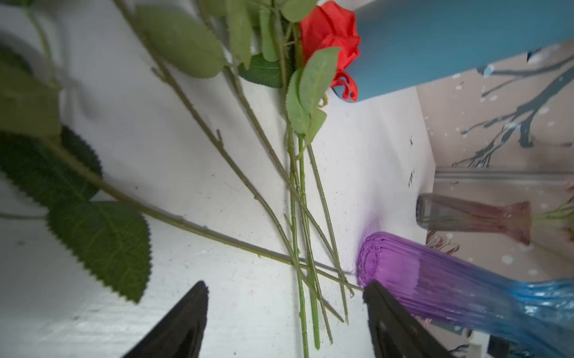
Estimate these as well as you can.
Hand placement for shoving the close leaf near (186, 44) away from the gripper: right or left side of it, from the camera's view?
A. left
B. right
B
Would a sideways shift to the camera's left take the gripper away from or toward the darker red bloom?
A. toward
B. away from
B
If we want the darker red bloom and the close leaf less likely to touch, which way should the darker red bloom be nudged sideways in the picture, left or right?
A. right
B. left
A
